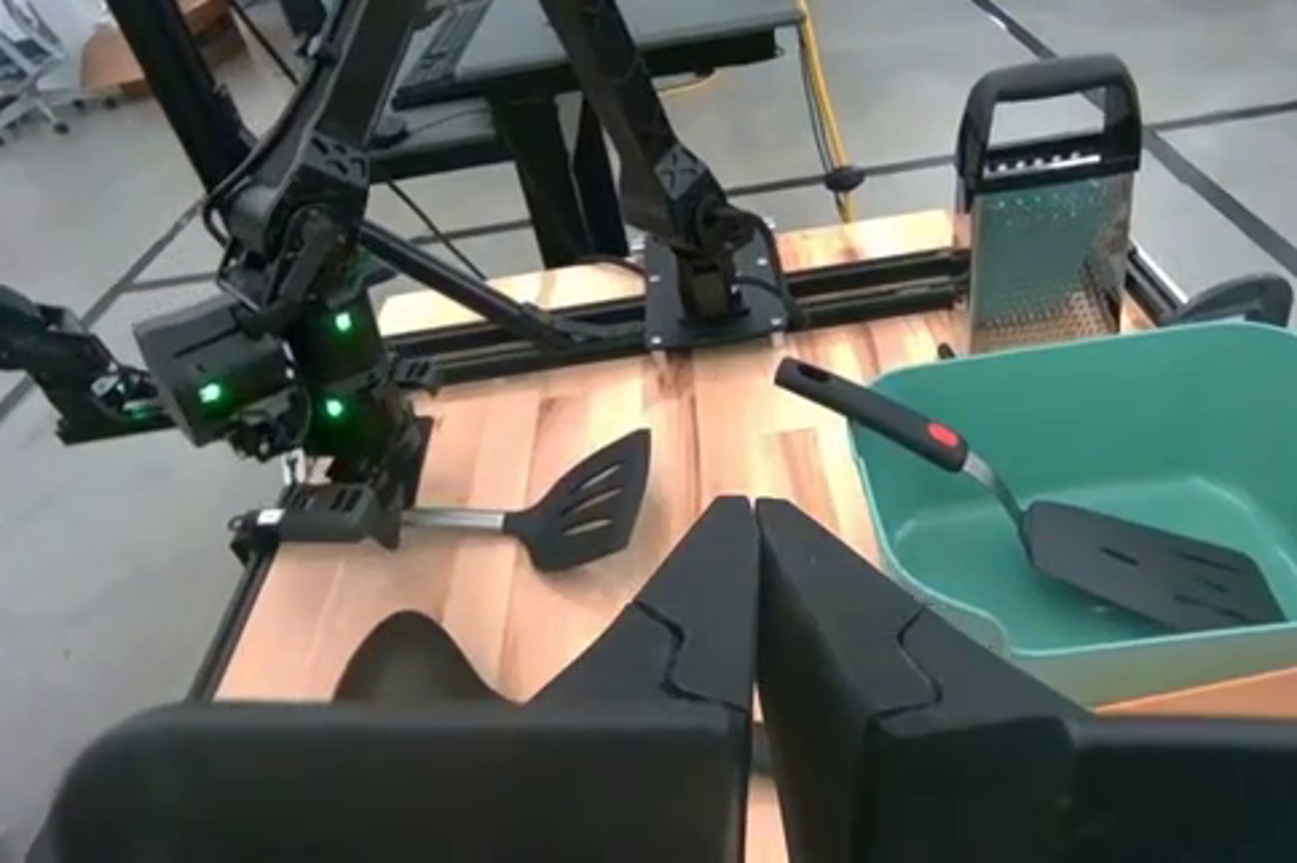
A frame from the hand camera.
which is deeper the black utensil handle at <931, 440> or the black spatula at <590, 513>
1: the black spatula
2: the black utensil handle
1
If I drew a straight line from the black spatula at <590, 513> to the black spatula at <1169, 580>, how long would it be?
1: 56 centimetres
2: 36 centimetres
2
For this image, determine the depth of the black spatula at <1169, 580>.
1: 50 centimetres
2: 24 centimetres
1
